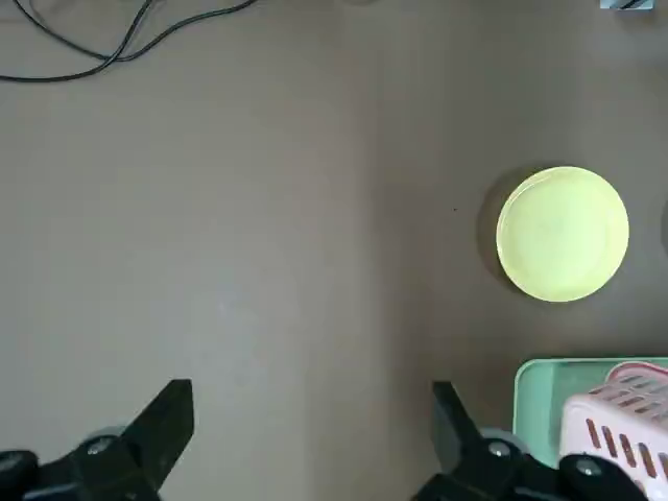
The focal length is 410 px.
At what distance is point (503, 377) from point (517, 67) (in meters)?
0.436

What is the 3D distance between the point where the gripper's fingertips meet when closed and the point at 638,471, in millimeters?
360

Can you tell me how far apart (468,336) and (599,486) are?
0.519m

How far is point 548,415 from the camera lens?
23.16 inches

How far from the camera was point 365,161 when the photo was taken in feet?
1.820

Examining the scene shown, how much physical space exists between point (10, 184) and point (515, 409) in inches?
30.35

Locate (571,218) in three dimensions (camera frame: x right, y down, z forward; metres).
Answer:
(0.331, -0.053, 0.565)

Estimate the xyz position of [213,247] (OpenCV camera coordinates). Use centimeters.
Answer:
(-16.9, -1.2, 55.9)

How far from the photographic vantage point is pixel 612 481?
0.085 m

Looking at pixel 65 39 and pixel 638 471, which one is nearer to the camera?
pixel 638 471

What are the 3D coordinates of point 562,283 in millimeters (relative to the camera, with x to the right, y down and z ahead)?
(321, 38, 571)

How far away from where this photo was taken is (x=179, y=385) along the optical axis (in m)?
0.132

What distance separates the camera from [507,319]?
1.901 feet

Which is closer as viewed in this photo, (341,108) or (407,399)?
(341,108)

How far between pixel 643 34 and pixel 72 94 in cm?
77.7

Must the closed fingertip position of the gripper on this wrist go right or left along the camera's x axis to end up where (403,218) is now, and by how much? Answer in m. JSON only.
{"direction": "right", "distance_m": 0.102}

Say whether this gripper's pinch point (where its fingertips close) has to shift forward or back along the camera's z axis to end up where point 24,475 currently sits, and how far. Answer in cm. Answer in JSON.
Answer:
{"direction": "back", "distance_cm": 6.5}

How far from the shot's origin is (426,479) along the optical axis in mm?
596

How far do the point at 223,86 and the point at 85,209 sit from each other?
0.832ft

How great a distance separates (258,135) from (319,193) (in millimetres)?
115

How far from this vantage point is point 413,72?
54.7 centimetres

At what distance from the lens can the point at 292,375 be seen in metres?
0.577

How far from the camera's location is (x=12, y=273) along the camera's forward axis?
55.5 cm

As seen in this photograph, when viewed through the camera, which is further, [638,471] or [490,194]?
[490,194]

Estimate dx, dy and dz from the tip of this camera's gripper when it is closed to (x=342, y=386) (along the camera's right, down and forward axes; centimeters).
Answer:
(1.8, 13.7, 42.5)
